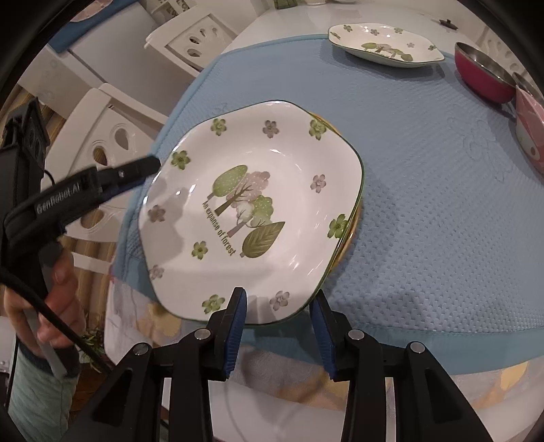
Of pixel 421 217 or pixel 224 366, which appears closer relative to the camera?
pixel 224 366

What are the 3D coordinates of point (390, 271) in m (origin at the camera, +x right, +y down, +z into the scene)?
(0.083, 0.021, 0.131)

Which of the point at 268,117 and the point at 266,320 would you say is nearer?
the point at 266,320

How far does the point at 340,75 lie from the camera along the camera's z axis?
193 mm

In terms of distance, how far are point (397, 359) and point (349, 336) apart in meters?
0.024

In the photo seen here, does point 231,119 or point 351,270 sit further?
point 231,119

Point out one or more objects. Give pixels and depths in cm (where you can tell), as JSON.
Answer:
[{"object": "red bowl", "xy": [483, 78]}, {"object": "pink bowl", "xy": [530, 129]}, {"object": "round gold-rimmed plate", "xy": [354, 224]}, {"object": "squarish white plate", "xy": [252, 211], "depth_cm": 16.1}]

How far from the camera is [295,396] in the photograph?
131 mm

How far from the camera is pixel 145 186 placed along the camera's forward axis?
0.776 feet

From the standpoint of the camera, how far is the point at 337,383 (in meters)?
0.122

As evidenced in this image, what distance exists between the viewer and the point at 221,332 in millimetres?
81

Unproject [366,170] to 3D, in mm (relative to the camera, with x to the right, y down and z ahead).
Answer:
(77, -59, 155)

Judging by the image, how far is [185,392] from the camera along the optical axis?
0.048m

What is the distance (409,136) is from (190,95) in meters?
0.342

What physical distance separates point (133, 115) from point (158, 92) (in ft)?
0.439

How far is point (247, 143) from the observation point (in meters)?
0.178

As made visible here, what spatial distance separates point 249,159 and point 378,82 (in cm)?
19.1

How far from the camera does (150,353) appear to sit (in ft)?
0.206
